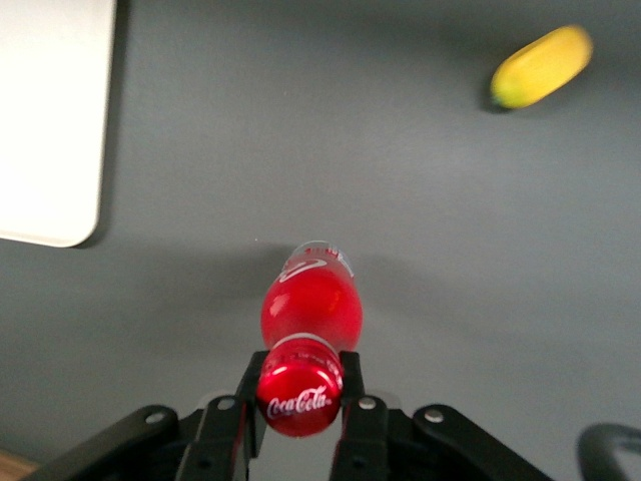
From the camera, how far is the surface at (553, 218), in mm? That's 409 millimetres.
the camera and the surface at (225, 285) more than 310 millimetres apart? yes
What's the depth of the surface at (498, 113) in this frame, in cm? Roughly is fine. Roughly 39 centimetres.
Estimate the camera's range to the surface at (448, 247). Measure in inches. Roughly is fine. Close to 16 inches.
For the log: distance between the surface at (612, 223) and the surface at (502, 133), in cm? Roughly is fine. Close to 16 centimetres.
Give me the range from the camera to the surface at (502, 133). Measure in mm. It's about 392 millimetres away.
